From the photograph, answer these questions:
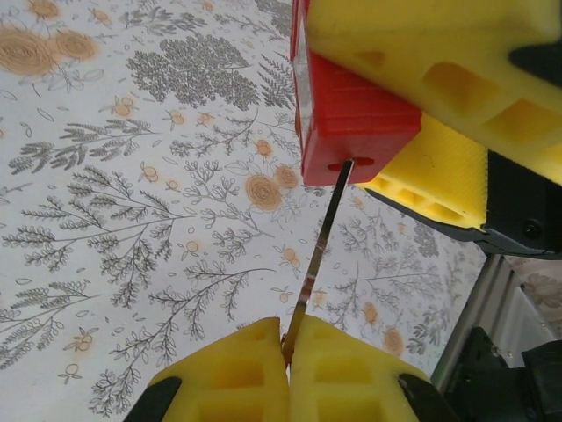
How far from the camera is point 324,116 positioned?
6.4cm

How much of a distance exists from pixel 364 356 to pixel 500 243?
0.062 m

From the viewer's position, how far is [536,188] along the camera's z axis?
0.326 feet

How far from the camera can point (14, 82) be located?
0.794 feet

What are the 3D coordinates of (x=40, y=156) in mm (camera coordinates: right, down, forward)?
(-165, -37, 230)

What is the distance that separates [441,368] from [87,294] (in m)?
0.357

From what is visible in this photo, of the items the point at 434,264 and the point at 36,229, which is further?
the point at 434,264

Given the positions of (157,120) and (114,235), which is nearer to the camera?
(114,235)

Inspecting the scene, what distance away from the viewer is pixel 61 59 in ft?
0.889

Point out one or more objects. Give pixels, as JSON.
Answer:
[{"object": "key", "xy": [320, 237]}]

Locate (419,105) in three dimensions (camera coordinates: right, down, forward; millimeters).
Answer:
(25, -20, 63)

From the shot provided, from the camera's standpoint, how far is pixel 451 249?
502 millimetres

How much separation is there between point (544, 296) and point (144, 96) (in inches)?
26.58

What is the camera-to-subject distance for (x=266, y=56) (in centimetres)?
44.1

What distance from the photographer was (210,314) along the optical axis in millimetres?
251

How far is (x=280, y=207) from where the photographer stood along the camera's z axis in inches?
13.32

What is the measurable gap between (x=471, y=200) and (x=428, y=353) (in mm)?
331

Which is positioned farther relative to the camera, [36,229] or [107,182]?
[107,182]
